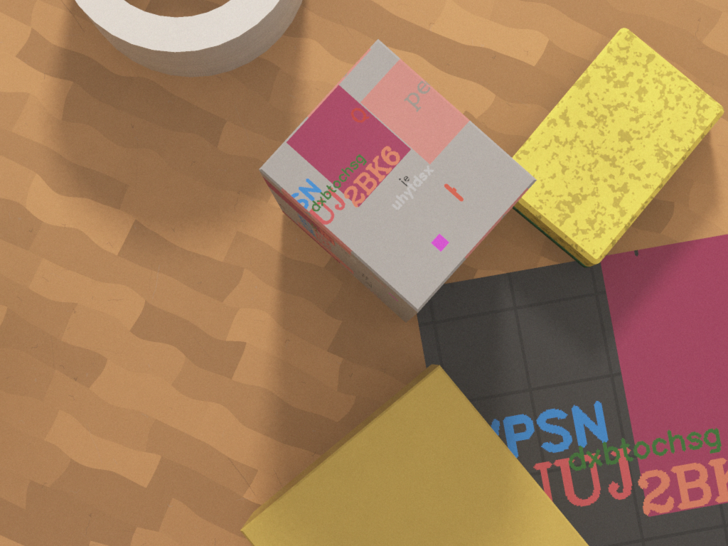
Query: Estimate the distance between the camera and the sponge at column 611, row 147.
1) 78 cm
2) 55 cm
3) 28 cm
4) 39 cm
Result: 2
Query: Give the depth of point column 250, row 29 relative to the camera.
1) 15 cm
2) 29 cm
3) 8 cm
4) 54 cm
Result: 4
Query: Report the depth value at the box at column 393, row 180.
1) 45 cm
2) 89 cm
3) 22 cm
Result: 1
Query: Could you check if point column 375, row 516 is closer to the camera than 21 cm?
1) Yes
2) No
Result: 2
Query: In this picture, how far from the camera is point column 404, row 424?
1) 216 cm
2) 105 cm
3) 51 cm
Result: 3
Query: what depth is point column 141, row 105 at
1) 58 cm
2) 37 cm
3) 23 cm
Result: 1
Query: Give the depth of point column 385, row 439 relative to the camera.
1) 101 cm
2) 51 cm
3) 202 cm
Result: 2
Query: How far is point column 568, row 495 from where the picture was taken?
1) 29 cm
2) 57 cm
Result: 2
